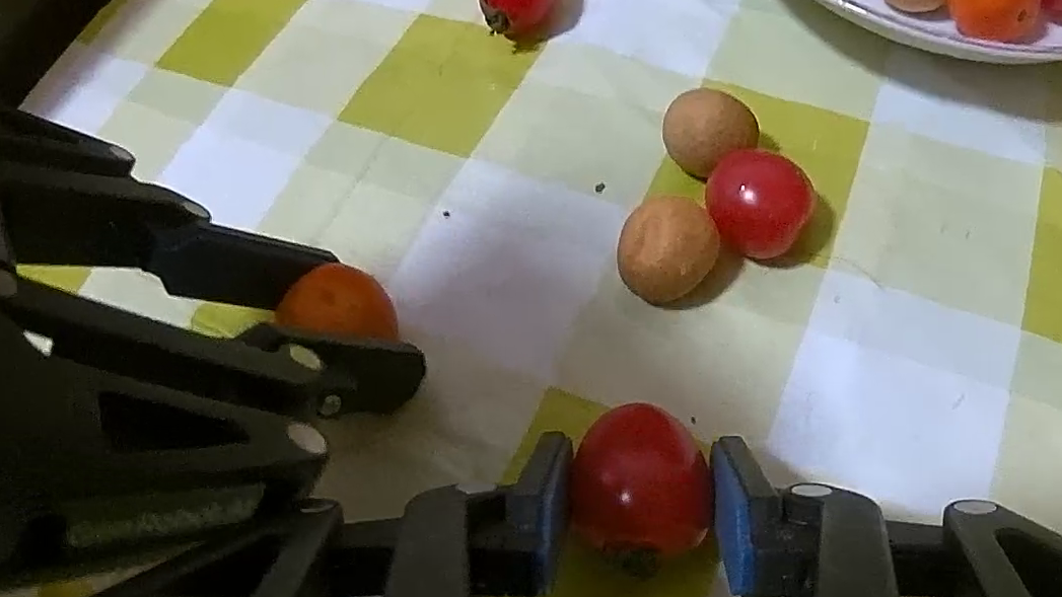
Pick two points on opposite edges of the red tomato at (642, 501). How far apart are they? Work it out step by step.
Actual size ~ 3.0 cm
Opposite edges: (642, 402), (642, 564)
Apparent size = 564 - 402 = 162 px
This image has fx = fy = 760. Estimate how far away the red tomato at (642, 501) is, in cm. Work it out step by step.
Depth = focal length * actual size / apparent size = 760 * 3.0 / 162 = 14.1 cm
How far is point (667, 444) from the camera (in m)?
0.14
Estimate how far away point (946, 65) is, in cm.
23.4
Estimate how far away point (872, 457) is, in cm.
17.4
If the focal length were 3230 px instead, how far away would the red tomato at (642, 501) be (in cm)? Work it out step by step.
Depth = focal length * actual size / apparent size = 3230 * 3.0 / 162 = 59.8 cm
